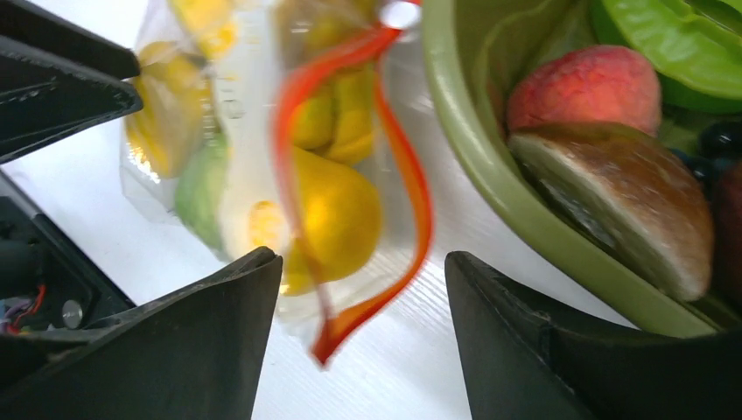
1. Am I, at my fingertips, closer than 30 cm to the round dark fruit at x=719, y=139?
Yes
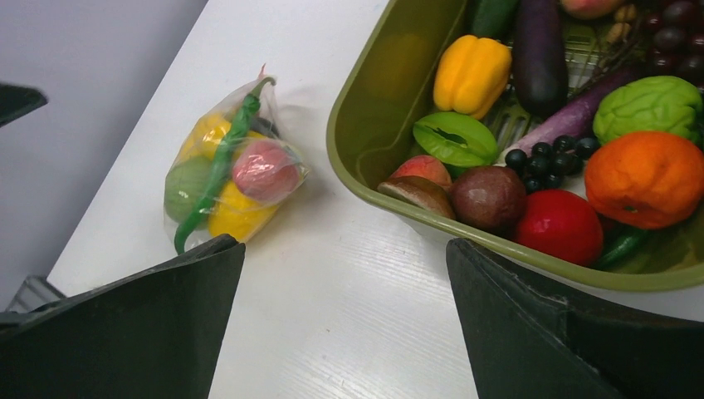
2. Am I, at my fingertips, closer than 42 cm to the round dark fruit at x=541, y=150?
Yes
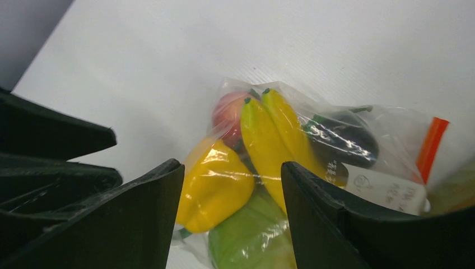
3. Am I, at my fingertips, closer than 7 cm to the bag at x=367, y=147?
No
